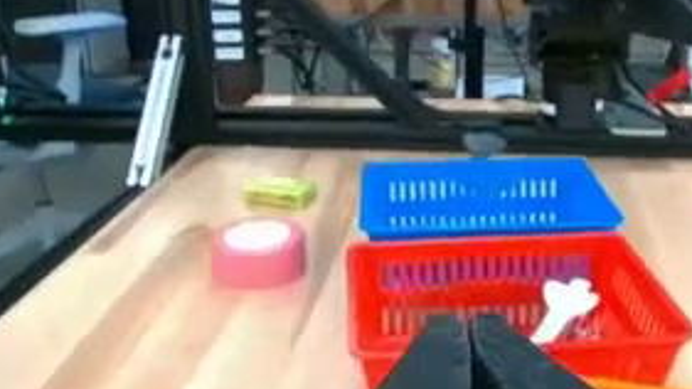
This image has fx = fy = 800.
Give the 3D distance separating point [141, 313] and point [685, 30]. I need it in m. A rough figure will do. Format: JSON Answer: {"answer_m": 0.39}
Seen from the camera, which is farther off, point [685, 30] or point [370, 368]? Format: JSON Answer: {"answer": "point [685, 30]"}
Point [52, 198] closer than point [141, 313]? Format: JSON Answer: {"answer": false}
